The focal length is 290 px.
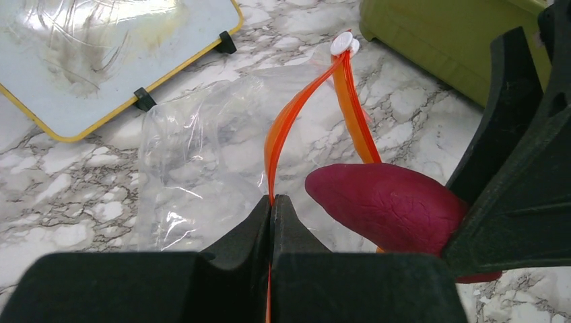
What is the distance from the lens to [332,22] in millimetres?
504

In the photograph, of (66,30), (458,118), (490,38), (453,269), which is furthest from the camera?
(458,118)

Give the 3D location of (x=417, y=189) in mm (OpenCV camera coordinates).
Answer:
(64, 12, 145)

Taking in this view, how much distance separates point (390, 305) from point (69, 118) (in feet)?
1.299

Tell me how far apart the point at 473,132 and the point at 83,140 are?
1.739ft

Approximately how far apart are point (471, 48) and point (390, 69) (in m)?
0.116

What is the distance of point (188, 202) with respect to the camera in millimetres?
336

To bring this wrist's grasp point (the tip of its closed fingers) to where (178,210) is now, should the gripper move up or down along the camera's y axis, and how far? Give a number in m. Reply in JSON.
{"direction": "down", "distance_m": 0.033}

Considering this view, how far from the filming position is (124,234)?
313mm

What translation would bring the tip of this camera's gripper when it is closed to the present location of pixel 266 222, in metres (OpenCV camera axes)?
(-0.001, 0.003, -0.041)

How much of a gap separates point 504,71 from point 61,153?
1.428 ft

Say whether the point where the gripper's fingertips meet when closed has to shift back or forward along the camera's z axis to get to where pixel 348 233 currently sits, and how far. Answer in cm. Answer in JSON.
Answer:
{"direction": "forward", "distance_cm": 18.9}

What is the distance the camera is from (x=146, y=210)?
0.327 m

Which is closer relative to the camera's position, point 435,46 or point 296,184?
point 296,184

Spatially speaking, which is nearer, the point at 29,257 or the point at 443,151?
the point at 29,257

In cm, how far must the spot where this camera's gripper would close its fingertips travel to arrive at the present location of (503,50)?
14.9

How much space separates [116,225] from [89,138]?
0.404 ft

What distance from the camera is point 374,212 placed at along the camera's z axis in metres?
0.150

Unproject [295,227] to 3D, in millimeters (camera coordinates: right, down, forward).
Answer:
(3, 21, 98)

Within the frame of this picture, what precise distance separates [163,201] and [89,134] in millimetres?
135

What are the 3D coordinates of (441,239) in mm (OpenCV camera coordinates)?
(71, 35, 134)

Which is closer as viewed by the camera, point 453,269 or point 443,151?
point 453,269

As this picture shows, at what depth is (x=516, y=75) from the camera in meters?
0.157

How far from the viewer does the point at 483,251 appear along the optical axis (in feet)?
0.415

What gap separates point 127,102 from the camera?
35.5cm

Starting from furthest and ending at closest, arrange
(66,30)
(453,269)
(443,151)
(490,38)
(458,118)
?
(458,118) → (443,151) → (490,38) → (66,30) → (453,269)

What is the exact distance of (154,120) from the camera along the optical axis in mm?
380
